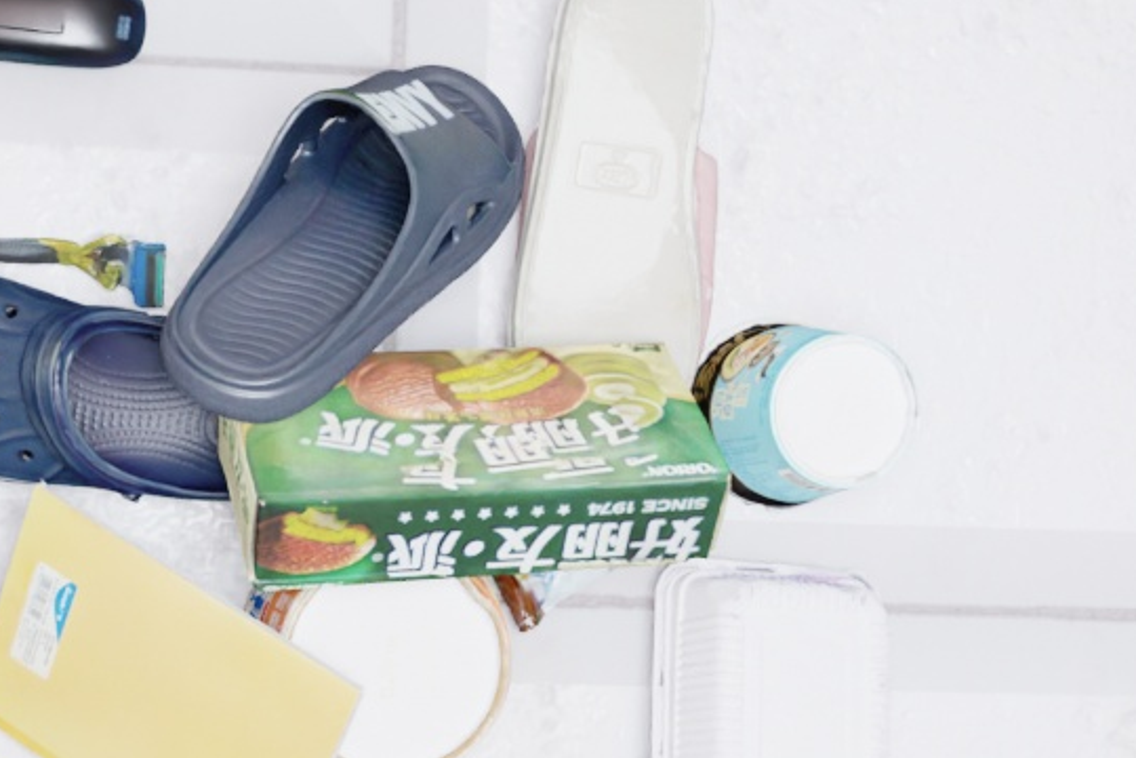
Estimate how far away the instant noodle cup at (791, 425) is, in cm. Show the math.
Opposite edges: (695, 397), (915, 397)
True size parallel to the image plane ≈ 11.8 cm
Size in the image = 915 - 695 = 220 px
Focal length ≈ 1930 px
Distance from the camera = focal length * true size / size in the image = 1930 * 11.8 / 220 = 103.5 cm
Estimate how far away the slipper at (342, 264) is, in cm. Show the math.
Opposite edges: (168, 376), (493, 92)
True size parallel to the image plane ≈ 21.4 cm
Size in the image = sqrt((493 - 168)^2 + (376 - 92)^2) = 432 px
Distance from the camera = focal length * true size / size in the image = 1930 * 21.4 / 432 = 95.6 cm
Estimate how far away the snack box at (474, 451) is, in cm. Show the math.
Opposite edges: (225, 473), (719, 447)
True size parallel to the image plane ≈ 24.9 cm
Size in the image = sqrt((719 - 225)^2 + (473 - 447)^2) = 495 px
Distance from the camera = focal length * true size / size in the image = 1930 * 24.9 / 495 = 97.1 cm
